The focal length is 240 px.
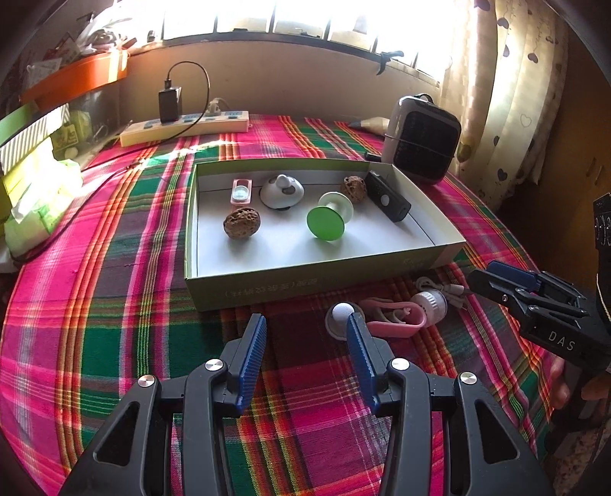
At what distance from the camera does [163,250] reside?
17.0cm

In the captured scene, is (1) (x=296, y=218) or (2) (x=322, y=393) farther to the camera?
(1) (x=296, y=218)

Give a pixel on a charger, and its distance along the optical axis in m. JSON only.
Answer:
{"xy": [169, 105], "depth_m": 0.300}

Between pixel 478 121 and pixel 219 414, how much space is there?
0.646 metres

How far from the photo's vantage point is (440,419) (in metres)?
0.114

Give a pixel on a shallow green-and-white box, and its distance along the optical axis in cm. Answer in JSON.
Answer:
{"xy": [313, 284], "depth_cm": 15.5}

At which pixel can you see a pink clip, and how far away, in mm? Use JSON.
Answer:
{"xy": [393, 312], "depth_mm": 151}

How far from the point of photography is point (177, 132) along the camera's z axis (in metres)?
0.327

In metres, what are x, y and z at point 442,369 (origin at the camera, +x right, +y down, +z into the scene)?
(0.102, 0.082, 0.140)

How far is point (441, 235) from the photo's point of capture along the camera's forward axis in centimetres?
22.2

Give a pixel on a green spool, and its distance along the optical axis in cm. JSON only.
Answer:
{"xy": [328, 221], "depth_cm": 19.0}

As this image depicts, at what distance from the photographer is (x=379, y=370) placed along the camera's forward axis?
0.243ft

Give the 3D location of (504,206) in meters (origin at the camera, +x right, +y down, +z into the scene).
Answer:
(0.860, -0.232, 0.727)

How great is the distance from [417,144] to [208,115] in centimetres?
36.4

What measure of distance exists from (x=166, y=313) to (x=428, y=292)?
18.6cm

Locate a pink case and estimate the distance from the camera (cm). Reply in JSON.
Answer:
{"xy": [241, 190], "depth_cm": 20.0}

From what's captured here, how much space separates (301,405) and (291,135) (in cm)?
41.5

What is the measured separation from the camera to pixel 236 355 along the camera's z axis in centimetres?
8.3

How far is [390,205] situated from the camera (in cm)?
24.2

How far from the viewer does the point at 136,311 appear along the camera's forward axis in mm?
132

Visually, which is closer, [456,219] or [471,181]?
[456,219]

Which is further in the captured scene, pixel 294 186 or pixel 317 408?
pixel 294 186

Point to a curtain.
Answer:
[527, 87]
